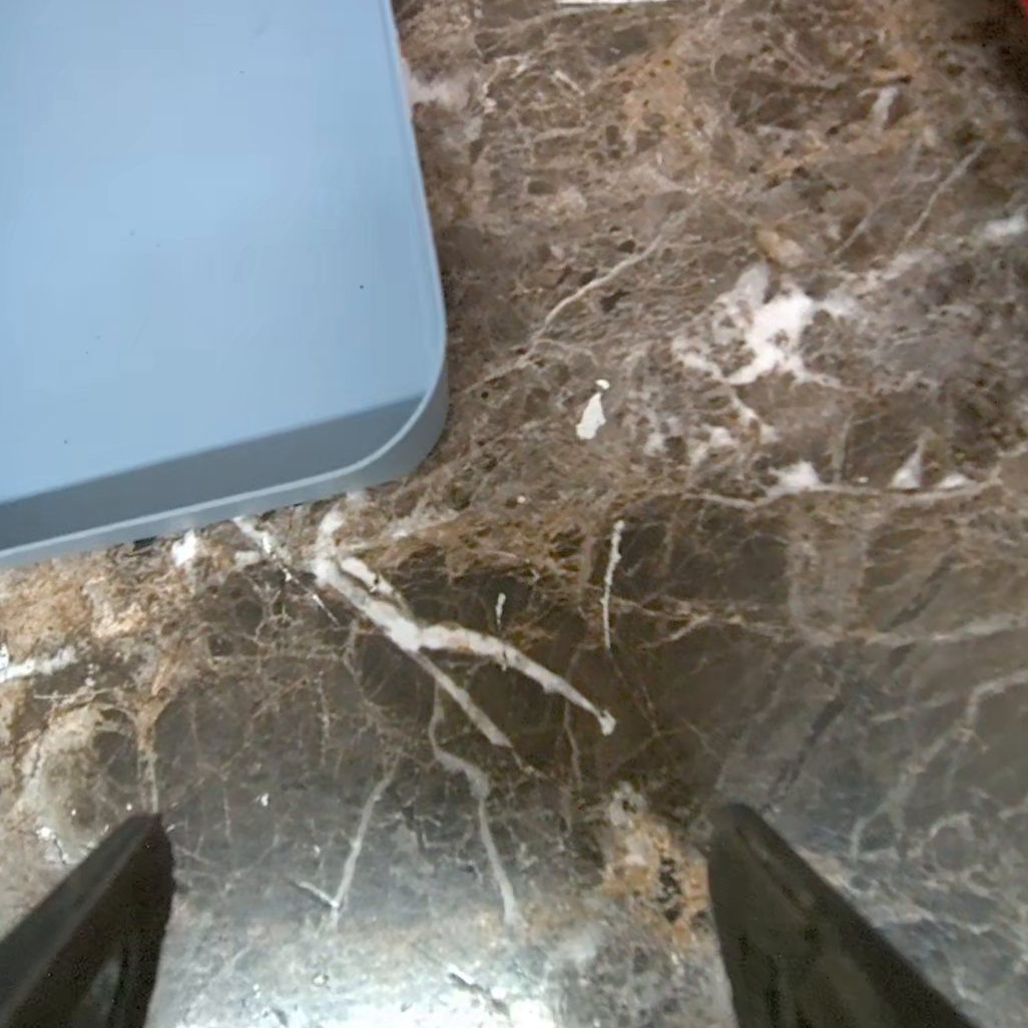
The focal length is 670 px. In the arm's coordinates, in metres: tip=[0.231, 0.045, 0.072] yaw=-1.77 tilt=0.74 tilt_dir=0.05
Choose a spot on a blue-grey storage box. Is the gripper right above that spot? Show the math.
Blue-grey storage box: pixel (90, 307)
Going straight down, the gripper lands at: (502, 771)
Error right in the picture ≈ -0.123 m
Error up in the picture ≈ 0.118 m
Picture right, in the arm's axes = (cos(yaw), sin(yaw)) = (cos(-1.77), sin(-1.77)) = (-0.198, -0.980)
Picture up, in the arm's axes = (-sin(yaw), cos(yaw)) = (0.980, -0.198)
Move = error right × picture right + error up × picture up = -0.123 × (-0.198, -0.980) + 0.118 × (0.980, -0.198) = (0.140, 0.097) m
Target = tip + move = (0.231, 0.045) + (0.140, 0.097) = (0.371, 0.142) m
Length of the move = √(0.140² + 0.097²) = 0.170 m
Lined up (within 0.02 m)? 0.170 ≥ 0.02, so no
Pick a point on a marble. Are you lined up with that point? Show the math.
Marble: pixel (845, 532)
Going straight down, the gripper lands at: (502, 771)
Error right in the picture ≈ 0.079 m
Error up in the picture ≈ 0.051 m
Picture right, in the arm's axes = (cos(yaw), sin(yaw)) = (cos(-1.77), sin(-1.77)) = (-0.198, -0.980)
Picture up, in the arm's axes = (-sin(yaw), cos(yaw)) = (0.980, -0.198)
Move = error right × picture right + error up × picture up = 0.079 × (-0.198, -0.980) + 0.051 × (0.980, -0.198) = (0.034, -0.088) m
Target = tip + move = (0.231, 0.045) + (0.034, -0.088) = (0.265, -0.043) m
Length of the move = √(0.034² + (-0.088)²) = 0.094 m
Lined up (within 0.02 m)? 0.094 ≥ 0.02, so no
